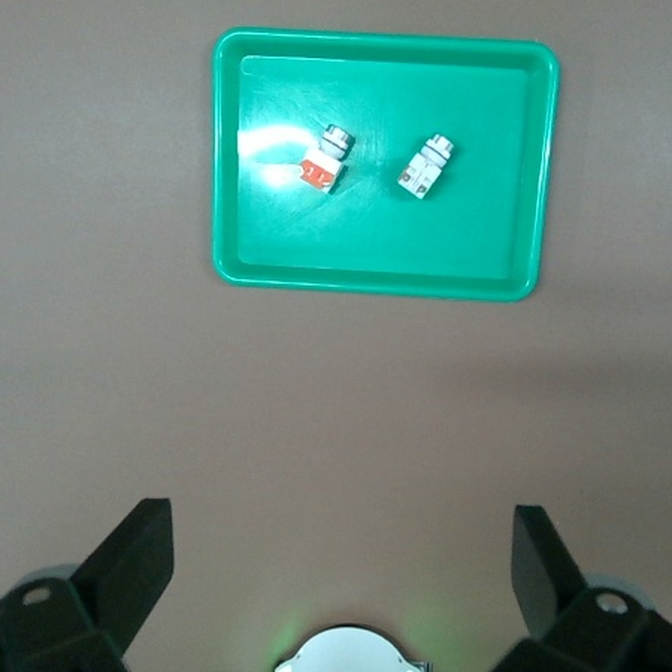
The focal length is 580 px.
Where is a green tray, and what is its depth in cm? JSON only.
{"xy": [462, 242], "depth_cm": 61.6}
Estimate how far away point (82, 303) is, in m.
0.641
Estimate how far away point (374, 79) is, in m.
0.586
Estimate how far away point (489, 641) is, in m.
0.712
